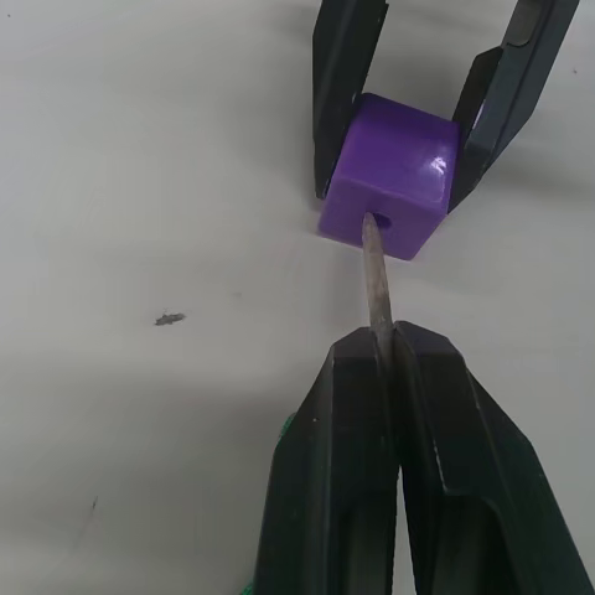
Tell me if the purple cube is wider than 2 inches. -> No.
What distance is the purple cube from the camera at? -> 4.8 inches.
